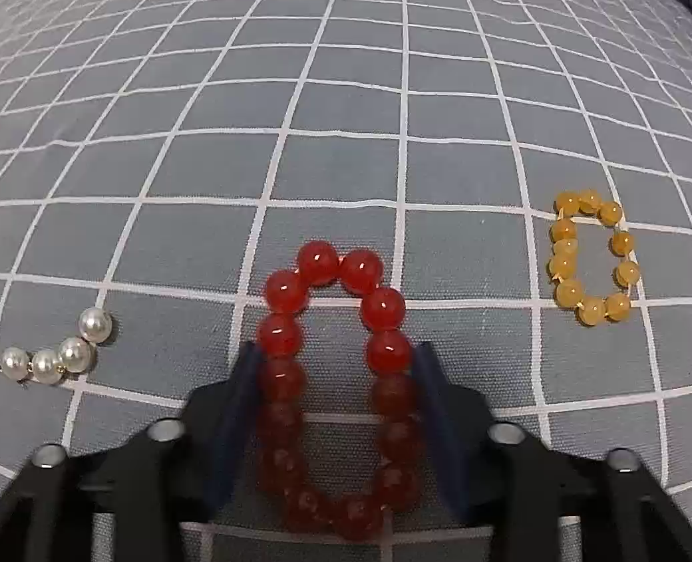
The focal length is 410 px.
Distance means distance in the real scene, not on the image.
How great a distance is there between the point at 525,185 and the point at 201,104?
149 millimetres

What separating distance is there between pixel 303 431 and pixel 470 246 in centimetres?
8.3

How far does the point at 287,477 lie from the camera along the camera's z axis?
0.331ft

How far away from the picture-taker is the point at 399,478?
0.10 m

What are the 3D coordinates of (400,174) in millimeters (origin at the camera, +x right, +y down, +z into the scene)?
(21, -41, 152)

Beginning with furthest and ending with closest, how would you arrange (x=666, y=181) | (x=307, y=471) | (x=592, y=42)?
(x=592, y=42) → (x=666, y=181) → (x=307, y=471)

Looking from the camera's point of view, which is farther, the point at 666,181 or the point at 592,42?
the point at 592,42

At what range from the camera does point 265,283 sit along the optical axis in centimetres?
12.8

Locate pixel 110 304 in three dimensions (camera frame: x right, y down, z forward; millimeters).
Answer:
(-80, 9, 122)

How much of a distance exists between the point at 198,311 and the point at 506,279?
10.2 cm

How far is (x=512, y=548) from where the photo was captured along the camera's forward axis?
49 mm

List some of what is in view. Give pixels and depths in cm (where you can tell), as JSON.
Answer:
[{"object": "checked bedspread", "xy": [398, 87], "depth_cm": 18.0}, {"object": "red bead bracelet", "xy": [338, 393]}, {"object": "yellow bead bracelet", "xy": [594, 263]}]

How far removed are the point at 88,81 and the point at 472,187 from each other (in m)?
0.22

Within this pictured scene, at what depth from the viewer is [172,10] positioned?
223mm

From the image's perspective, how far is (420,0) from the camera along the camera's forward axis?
0.23m

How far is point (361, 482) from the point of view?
10.4 centimetres

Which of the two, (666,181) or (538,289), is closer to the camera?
(538,289)

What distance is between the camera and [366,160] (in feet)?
0.51
